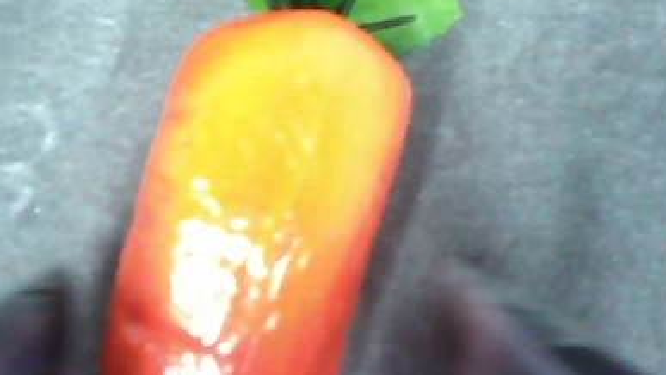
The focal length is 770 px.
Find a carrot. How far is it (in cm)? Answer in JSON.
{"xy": [279, 136], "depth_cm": 10.8}
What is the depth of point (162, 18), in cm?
15.9
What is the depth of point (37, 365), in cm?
11.1
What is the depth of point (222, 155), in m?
0.108
